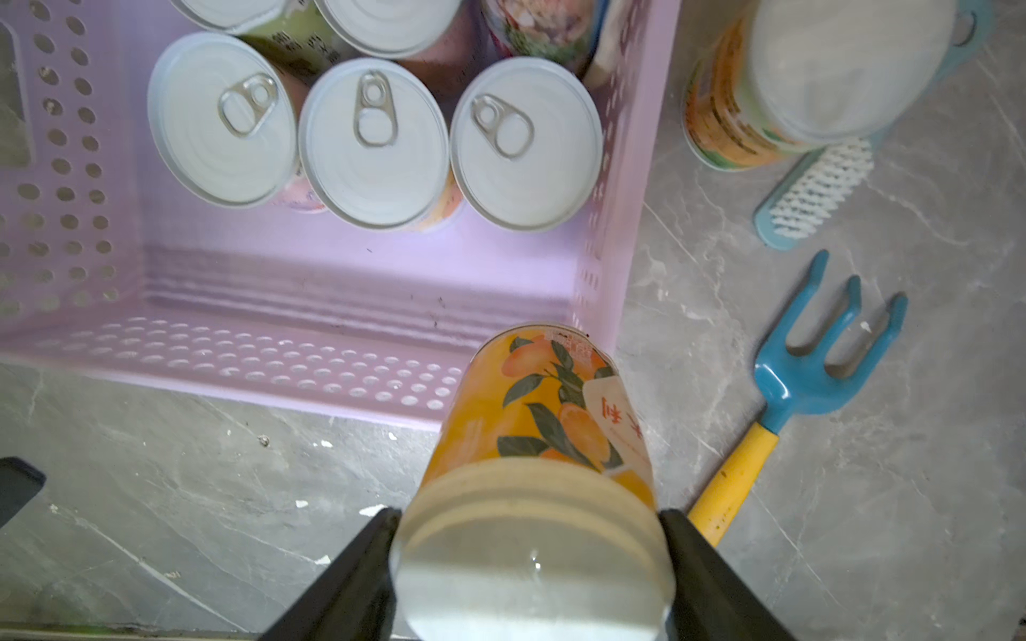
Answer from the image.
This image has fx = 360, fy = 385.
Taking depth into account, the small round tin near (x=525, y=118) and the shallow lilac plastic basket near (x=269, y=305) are 0.227 meters apart.
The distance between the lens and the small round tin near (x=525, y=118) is 0.178 meters.
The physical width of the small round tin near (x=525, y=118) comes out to 0.076 meters.
